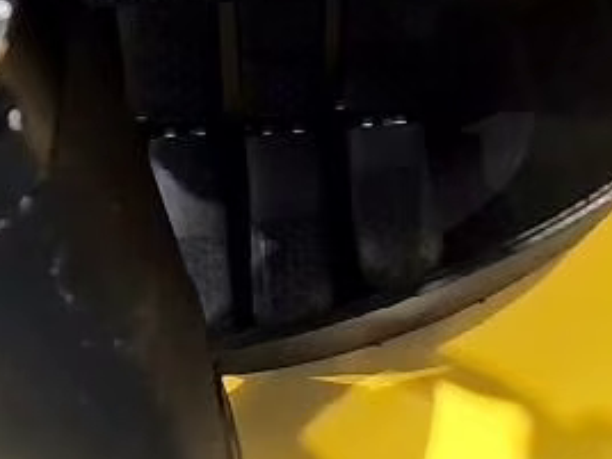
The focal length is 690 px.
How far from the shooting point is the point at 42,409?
60mm

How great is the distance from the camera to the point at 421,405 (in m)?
0.117

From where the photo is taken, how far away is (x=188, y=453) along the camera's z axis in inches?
2.85

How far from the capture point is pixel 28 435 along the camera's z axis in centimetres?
6.2

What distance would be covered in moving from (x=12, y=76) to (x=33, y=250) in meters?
0.014

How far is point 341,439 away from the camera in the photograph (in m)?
0.119

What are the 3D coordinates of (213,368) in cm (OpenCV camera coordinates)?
(-1.0, 1.6, 7.7)

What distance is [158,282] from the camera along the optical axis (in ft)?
0.217

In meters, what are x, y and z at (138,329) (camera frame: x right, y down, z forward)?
(-0.016, 0.009, 0.063)

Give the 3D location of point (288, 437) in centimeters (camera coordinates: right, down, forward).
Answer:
(-0.3, 3.7, 12.3)

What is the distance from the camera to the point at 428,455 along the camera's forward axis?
11.1 centimetres

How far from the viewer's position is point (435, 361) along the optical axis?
0.122 metres

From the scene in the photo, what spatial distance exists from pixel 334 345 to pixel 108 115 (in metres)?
0.055

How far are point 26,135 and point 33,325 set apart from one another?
1.6 cm

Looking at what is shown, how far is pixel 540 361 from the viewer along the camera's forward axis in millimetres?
114
